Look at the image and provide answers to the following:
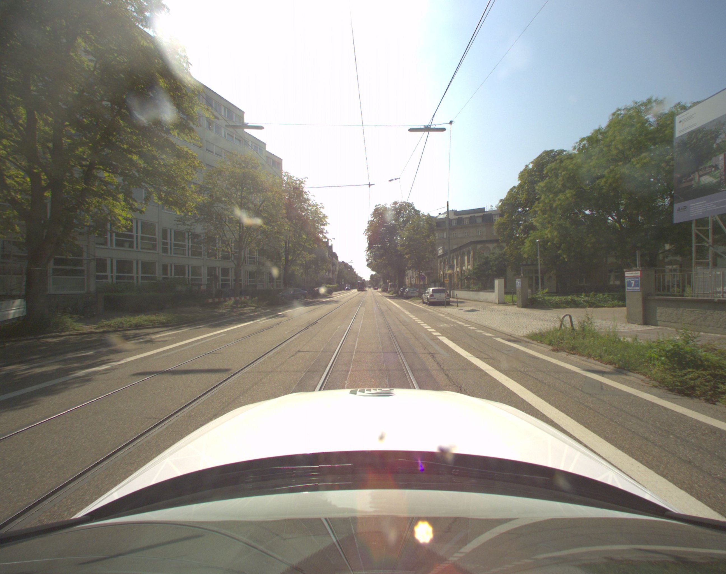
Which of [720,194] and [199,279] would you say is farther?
[199,279]

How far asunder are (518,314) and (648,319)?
16.5ft

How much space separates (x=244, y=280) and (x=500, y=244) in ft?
126

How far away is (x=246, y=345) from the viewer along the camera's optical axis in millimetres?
7124

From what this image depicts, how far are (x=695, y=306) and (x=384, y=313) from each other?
11.2 m

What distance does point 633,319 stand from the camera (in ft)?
32.0

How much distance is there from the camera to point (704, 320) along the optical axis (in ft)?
25.5

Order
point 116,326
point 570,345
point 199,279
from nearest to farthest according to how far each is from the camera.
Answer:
point 570,345, point 116,326, point 199,279

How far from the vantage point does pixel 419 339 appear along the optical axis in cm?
779

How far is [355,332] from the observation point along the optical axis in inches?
354

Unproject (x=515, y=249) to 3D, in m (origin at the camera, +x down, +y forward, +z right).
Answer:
(-5.00, 38.14, 20.74)

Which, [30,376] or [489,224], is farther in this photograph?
[489,224]

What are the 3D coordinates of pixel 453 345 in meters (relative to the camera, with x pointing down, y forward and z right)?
(1.55, 7.14, 2.23)

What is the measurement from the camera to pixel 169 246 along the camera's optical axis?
29.0 metres

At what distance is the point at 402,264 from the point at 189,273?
29544 mm

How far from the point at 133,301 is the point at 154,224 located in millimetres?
12130

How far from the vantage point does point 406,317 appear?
44.1 feet

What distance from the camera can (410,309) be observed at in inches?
702

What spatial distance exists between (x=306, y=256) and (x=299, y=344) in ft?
111

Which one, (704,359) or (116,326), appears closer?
(704,359)

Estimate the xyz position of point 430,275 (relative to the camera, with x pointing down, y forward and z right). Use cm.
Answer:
(-257, 7052, 1620)

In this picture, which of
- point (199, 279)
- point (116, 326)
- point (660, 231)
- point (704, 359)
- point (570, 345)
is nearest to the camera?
point (704, 359)

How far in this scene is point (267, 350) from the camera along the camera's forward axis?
6.45 meters
